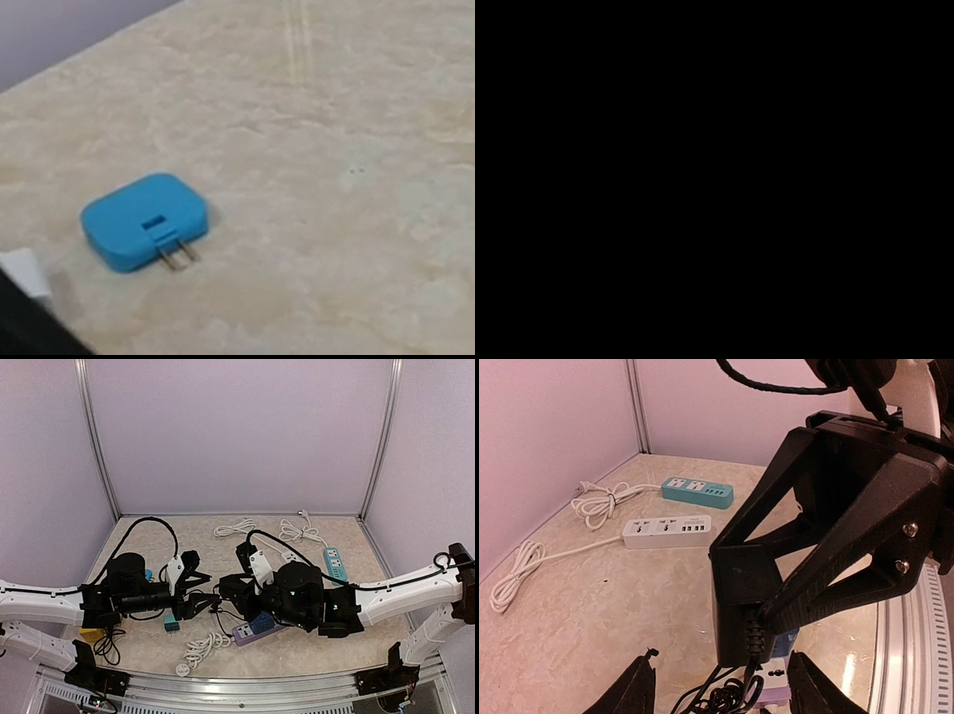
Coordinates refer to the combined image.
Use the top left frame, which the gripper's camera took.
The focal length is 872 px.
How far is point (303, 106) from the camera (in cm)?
58.9
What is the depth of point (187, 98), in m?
0.621
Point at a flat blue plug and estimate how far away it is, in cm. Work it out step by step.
Pixel: (146, 221)
Edges: (94, 252), (203, 198)
Span in pixels = √((203 − 94)² + (252 − 198)²) = 122 px
Physical span ≈ 7.0 cm
Depth = focal length × physical span ÷ span in pixels = 872 × 7.0 ÷ 122 = 50.0 cm
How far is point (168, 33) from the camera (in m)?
0.709
